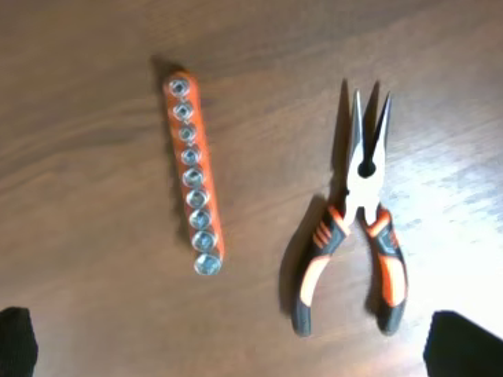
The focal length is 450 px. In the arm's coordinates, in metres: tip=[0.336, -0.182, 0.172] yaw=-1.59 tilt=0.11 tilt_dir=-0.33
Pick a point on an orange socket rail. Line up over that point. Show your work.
Orange socket rail: pixel (180, 85)
Going straight down, the gripper lands at: (220, 132)
Error right in the picture ≈ -0.023 m
Error up in the picture ≈ 0.029 m
Picture right, in the arm's axes = (cos(yaw), sin(yaw)) = (cos(-1.59), sin(-1.59)) = (-0.019, -1.000)
Picture up, in the arm's axes = (-sin(yaw), cos(yaw)) = (1.000, -0.019)
Move = error right * picture right + error up * picture up = -0.023 * (-0.019, -1.000) + 0.029 * (1.000, -0.019) = (0.029, 0.022) m
Target = tip + move = (0.336, -0.182) + (0.029, 0.022) = (0.365, -0.160) m
Distance to move = sqrt(0.029^2 + 0.022^2) = 0.036 m
Lined up before the move (within 0.02 m)? 0.036 >= 0.02, so no
